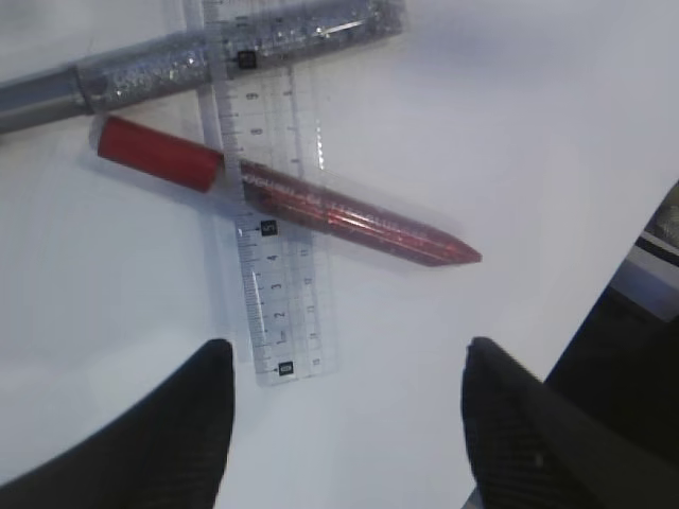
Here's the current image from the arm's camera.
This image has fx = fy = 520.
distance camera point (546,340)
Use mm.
approx. 221 millimetres
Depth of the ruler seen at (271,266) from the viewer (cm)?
approx. 17.9 centimetres
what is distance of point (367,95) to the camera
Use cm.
approx. 17.3 centimetres
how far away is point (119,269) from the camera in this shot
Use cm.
approx. 16.8 centimetres
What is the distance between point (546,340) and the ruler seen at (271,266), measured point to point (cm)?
approx. 12.3 centimetres
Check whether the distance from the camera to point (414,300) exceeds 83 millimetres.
yes
